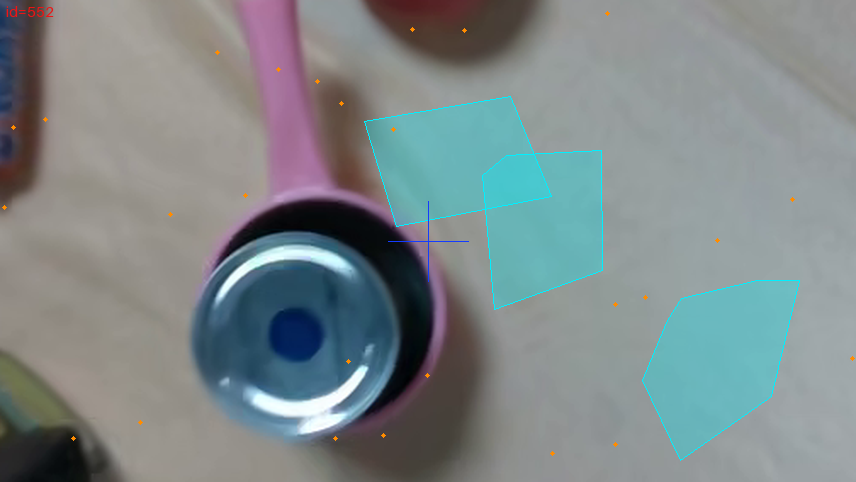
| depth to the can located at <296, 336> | 11.5in. |
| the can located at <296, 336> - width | 2.8in. |
